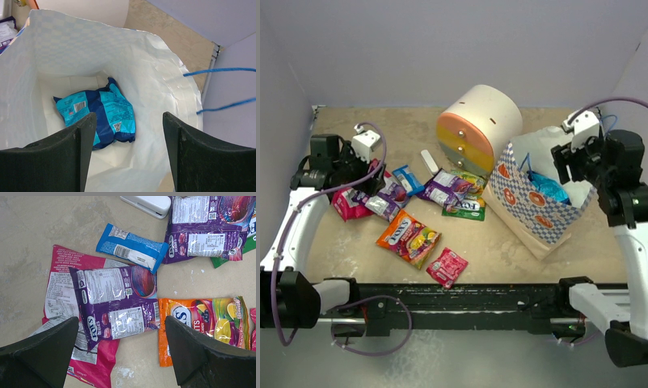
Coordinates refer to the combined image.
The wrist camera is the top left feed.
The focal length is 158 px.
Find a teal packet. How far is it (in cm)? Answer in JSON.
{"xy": [100, 116], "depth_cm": 38.0}
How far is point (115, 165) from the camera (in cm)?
42.7
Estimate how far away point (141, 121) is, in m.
0.387
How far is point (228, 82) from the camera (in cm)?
53.8
